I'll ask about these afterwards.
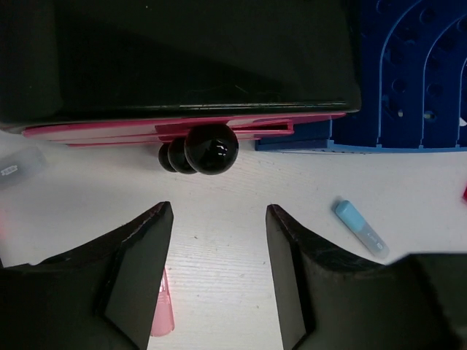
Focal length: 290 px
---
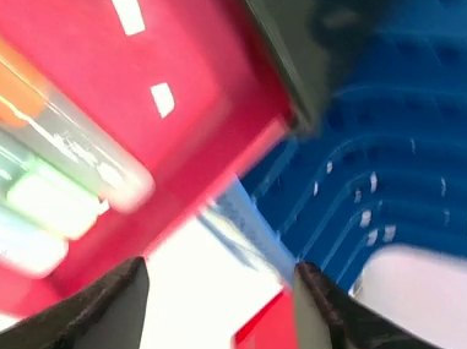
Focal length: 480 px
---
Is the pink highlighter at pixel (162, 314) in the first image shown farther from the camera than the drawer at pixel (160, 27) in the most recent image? Yes
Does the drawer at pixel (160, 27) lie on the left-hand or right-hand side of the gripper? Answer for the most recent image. Left
